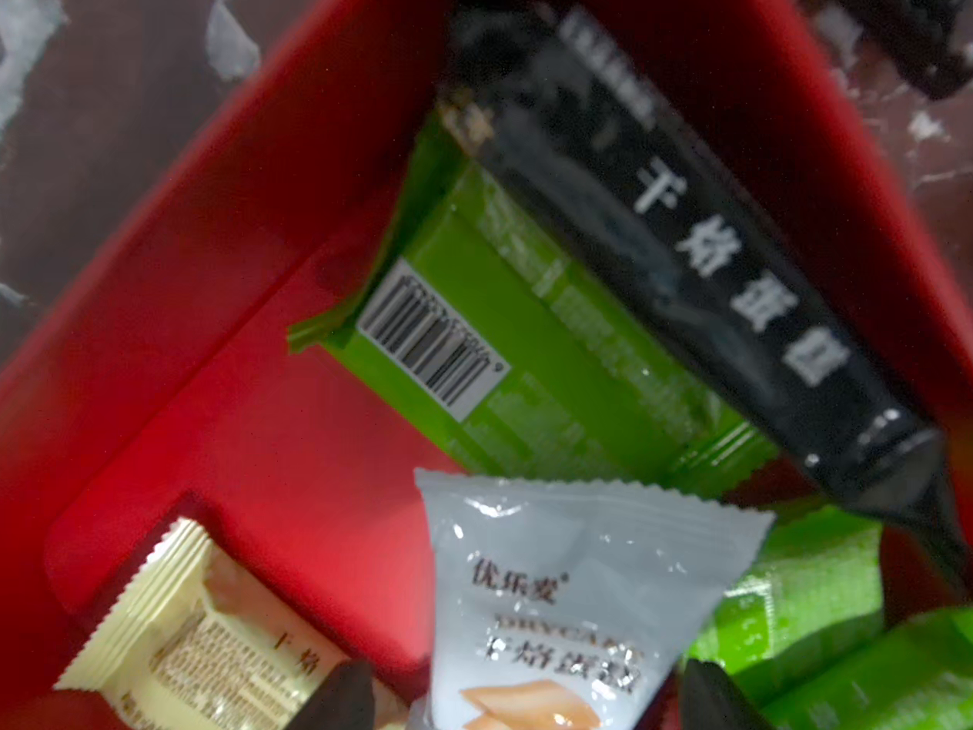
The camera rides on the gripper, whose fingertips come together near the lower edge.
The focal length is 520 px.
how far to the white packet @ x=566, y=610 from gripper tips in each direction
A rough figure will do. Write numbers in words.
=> right: one centimetre, then up: one centimetre, then forward: one centimetre
